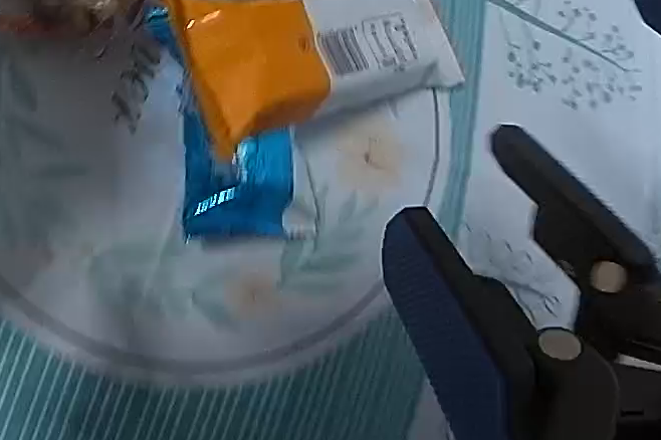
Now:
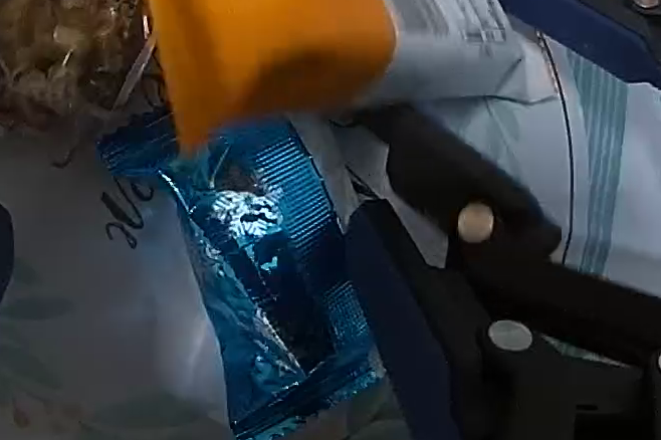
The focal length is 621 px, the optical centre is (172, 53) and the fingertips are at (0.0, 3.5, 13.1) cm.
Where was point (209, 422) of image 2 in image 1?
[184, 258]
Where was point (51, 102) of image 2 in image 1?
[98, 10]
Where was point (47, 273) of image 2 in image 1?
[71, 145]
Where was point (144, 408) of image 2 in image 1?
[138, 247]
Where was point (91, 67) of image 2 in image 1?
out of view
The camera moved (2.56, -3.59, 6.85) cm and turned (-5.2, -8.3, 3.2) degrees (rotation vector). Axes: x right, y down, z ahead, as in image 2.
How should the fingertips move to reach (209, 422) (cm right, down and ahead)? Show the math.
In image 1: (184, 258)
Lens distortion: too large to triangulate
Depth by eye ≈ 12.2 cm
Right of the camera ≈ 0.8 cm
Down from the camera ≈ 8.3 cm
Offset = (right, down, depth) - fingertips = (0.8, 8.3, 12.2) - (0.0, 3.5, 13.1) = (0.8, 4.8, -0.9) cm
Is that point where the fingertips would close? no
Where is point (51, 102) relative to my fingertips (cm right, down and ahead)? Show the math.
In image 1: (98, 10)
Lens distortion: small
Corrected for the turn = (98, 10) rotated by (5.2, 8.3, -3.2) degrees = (184, -45)
Parallax in y = -45 - 102 = -147 px
Pixels from centre = -45 - 53 = -98 px
Depth = (focal length · move down - pixels from centre · move ahead) / parallax = (621 · (-3.59) - (-98) · 6.85) / (-147) = (-2229.39 - (-671.3)) / (-147) = -1558.09 / (-147) = 10.6 cm
Right of the camera = (x - centre x) · depth / focal length = (51 - 172) · 10.6 / 621 = -2.1 cm
Down from the camera = (y - centre y) · depth / focal length = (102 - 53) · 10.6 / 621 = 0.8 cm
Offset = (right, down, depth) - fingertips = (-2.1, 0.8, 10.6) - (0.0, 3.5, 13.1) = (-2.1, -2.7, -2.5) cm
Is that point where the fingertips would close? no
